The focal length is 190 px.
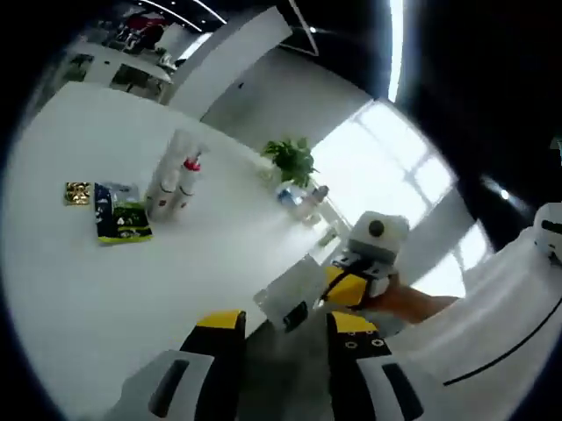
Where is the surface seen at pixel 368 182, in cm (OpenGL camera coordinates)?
(103.6, 59.5, -218.6)

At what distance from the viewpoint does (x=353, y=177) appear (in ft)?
7.382

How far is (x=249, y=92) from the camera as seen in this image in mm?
2548

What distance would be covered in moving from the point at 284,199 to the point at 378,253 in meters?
0.919

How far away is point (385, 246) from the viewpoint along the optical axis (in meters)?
0.224

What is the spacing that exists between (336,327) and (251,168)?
1.152m

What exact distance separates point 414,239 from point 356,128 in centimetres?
167.0

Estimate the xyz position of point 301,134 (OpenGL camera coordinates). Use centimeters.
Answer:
(19.5, 135.0, -240.8)

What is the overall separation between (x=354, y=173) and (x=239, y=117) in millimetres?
2082

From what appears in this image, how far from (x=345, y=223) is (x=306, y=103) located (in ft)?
6.166

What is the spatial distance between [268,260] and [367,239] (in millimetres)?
372

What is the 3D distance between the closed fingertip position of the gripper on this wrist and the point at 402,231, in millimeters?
191

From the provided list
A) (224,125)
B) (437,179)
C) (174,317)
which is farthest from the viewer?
(224,125)

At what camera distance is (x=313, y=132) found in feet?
7.717

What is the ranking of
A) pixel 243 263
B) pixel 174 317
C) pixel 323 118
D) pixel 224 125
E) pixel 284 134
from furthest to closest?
pixel 224 125 → pixel 284 134 → pixel 323 118 → pixel 243 263 → pixel 174 317

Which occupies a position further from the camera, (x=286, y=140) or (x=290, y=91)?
(x=290, y=91)

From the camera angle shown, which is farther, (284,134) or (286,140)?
(284,134)

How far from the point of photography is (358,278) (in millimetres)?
173

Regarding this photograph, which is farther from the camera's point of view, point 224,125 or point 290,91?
point 224,125

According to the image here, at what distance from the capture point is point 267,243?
0.633 m

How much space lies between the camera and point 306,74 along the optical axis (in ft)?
7.380

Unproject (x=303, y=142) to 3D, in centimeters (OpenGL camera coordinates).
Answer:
(9.9, 56.0, -110.7)

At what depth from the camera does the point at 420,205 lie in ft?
6.407

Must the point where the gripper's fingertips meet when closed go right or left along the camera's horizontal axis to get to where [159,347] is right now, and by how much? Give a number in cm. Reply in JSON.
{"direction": "left", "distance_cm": 17.6}

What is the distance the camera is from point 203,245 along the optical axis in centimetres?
38.8

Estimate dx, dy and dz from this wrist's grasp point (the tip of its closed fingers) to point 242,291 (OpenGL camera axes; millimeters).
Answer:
(-98, -90, -266)

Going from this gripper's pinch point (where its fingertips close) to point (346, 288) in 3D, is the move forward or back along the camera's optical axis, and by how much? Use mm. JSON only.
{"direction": "forward", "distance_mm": 31}
